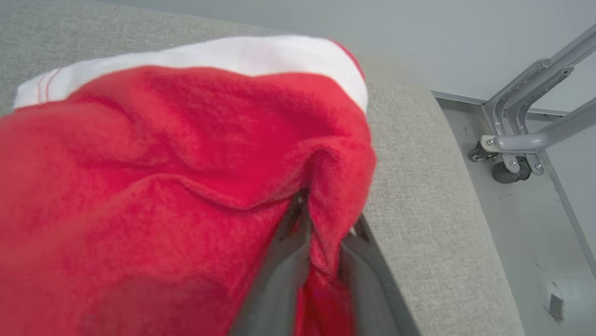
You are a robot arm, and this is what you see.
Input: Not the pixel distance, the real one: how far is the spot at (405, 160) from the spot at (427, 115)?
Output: about 0.061 meters
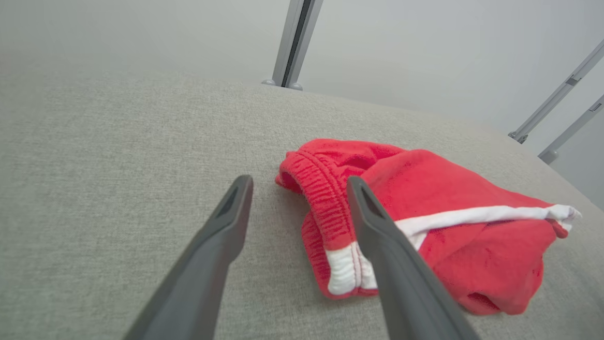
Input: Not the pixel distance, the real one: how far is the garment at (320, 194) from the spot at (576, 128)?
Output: about 1.430 meters
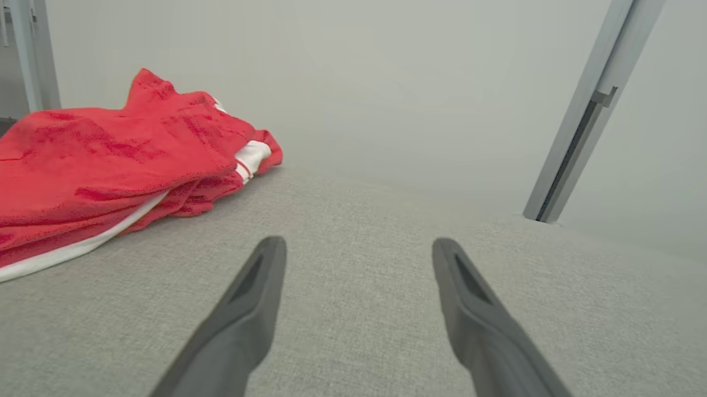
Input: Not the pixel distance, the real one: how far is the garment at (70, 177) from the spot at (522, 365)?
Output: about 0.335 meters
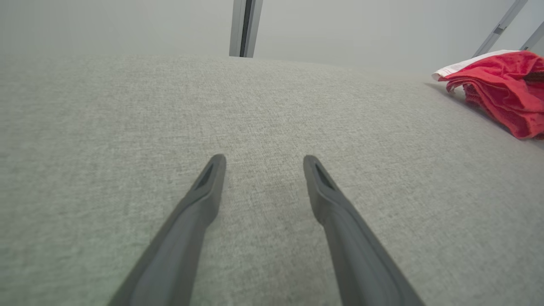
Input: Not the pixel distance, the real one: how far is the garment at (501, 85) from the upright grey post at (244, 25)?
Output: about 0.517 meters
